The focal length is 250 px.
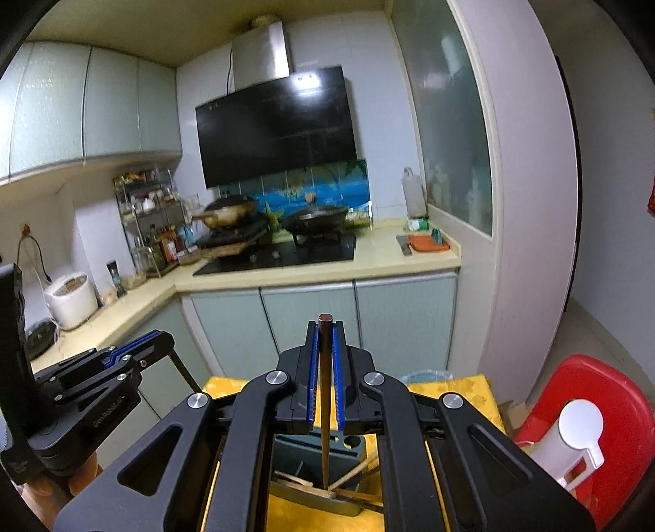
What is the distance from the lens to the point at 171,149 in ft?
4.006

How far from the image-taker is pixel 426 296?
0.873 metres

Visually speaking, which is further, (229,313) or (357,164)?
(357,164)

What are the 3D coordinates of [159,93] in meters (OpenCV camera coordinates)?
(-1.020, -1.080, 1.016)

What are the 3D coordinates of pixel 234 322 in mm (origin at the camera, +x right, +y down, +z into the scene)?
(-396, 236, 1034)

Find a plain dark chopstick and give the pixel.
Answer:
(325, 401)

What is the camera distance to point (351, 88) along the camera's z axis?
43.31 inches

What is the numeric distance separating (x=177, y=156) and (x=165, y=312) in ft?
3.324

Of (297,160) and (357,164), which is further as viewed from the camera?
(357,164)

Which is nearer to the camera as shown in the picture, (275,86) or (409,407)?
(409,407)

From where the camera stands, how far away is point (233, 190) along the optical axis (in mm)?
1387

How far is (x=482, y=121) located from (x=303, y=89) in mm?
917

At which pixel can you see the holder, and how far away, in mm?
(351, 450), 217 mm

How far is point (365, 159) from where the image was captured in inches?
48.87

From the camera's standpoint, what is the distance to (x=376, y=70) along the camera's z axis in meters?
1.039

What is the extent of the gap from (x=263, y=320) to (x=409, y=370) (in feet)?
2.223

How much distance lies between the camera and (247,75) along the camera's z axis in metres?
1.032

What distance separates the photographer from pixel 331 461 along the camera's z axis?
0.222m

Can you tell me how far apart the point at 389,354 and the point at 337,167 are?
3.160ft
